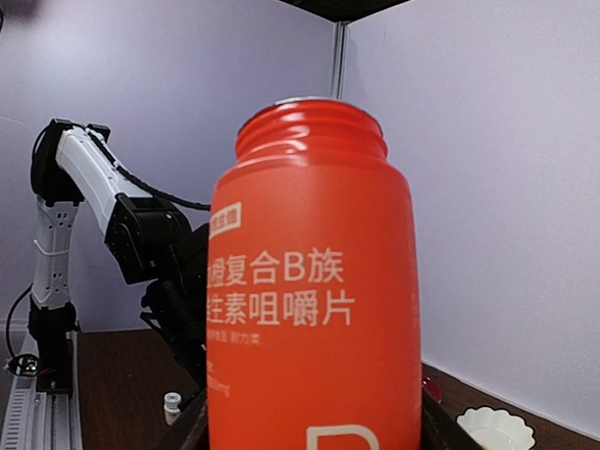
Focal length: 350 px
whether the spot at column 176, row 101 is farther from the viewer than the spot at column 368, row 235
Reply YES or NO. -> YES
Please tell me the depth of the spot at column 281, row 110 as seen from the camera. -> 79 mm
What's nearer the camera in this picture, the spot at column 376, row 247 or the spot at column 17, row 158? -> the spot at column 376, row 247
How far from the camera would you say the spot at column 312, row 302 is? -> 61 mm
distance from camera to the spot at column 461, row 256? -> 700 mm
need distance the spot at column 312, row 302 to the spot at column 376, row 247 -> 17 mm
